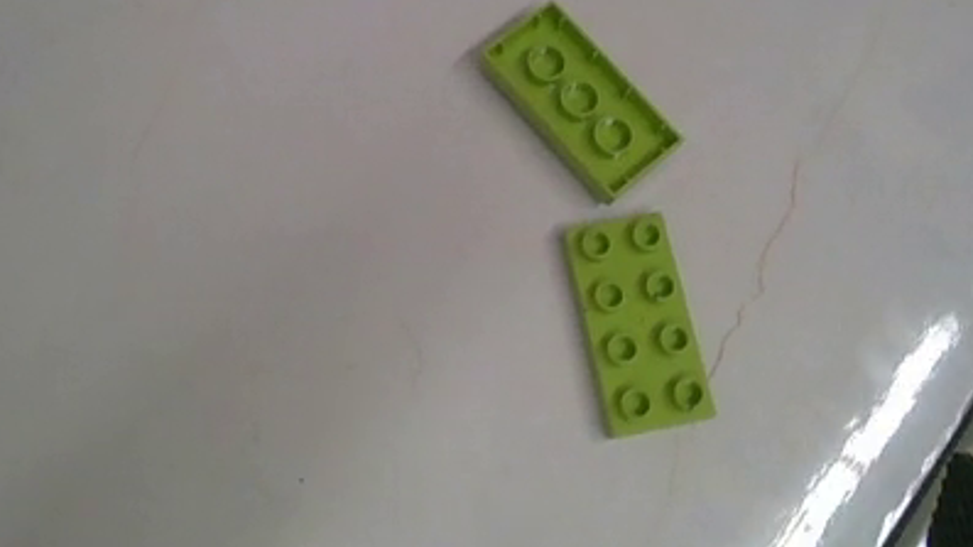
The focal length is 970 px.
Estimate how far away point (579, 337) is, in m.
0.29
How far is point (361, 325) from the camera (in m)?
0.29
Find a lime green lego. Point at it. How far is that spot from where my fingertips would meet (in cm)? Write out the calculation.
Where the fingertips would meet: at (448, 502), depth ≈ 9.4 cm
Lime green lego: at (547, 69), depth ≈ 31.8 cm
Ahead = object depth - fingertip depth = 31.8 - 9.4 = 22.4 cm
Right of the fingertips ≈ 3.6 cm
Down from the fingertips ≈ -5.9 cm
Straight-line distance = √(ahead² + right² + down²) = √(22.4² + 3.6² + (-5.9)²) = 23.4 cm
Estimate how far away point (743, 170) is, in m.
0.32
